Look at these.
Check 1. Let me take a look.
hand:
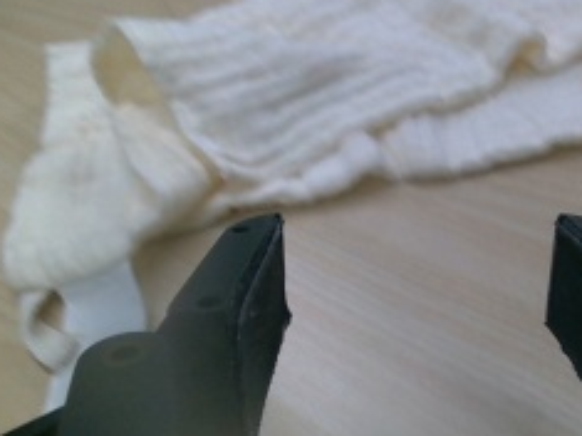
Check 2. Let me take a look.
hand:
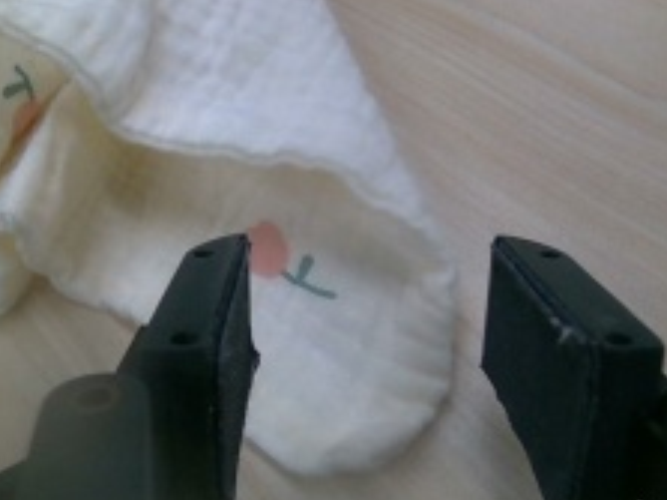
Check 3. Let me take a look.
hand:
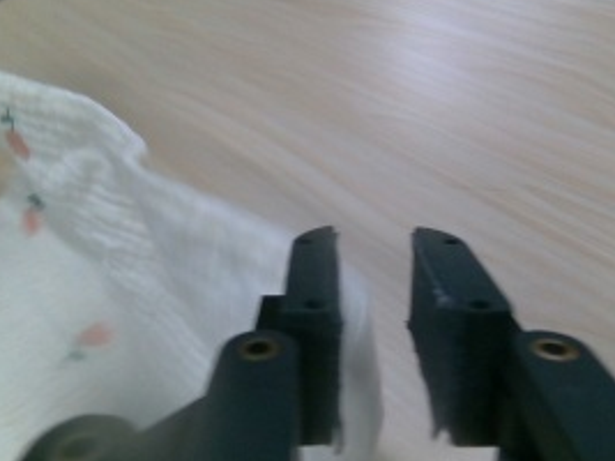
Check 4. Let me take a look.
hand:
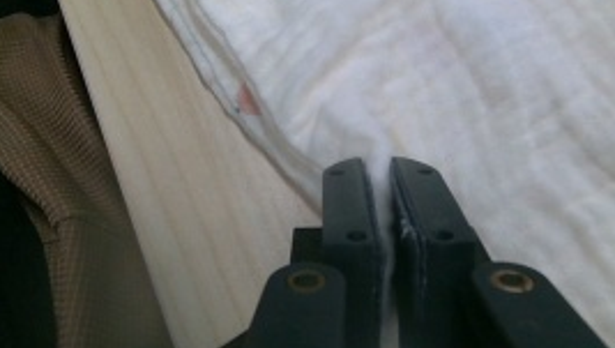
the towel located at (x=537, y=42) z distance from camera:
0.126 meters.
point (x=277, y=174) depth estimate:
0.120 meters.
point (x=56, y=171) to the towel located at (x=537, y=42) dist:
0.185 meters.
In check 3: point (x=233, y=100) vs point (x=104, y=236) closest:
Point (x=104, y=236).
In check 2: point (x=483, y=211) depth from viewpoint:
0.148 meters.
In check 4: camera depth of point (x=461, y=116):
0.117 meters.
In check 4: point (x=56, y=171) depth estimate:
0.209 meters.
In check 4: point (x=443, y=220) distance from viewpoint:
0.078 meters.
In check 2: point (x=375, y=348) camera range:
0.133 meters.
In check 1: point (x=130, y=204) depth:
0.198 meters.
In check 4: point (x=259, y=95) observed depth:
0.126 meters.
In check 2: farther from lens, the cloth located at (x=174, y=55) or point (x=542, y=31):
Point (x=542, y=31).
